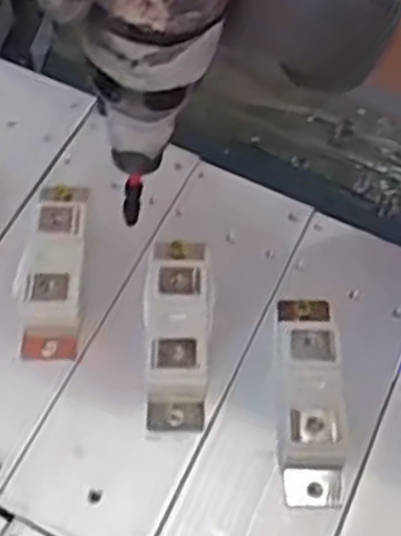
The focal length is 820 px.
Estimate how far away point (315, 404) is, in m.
0.347
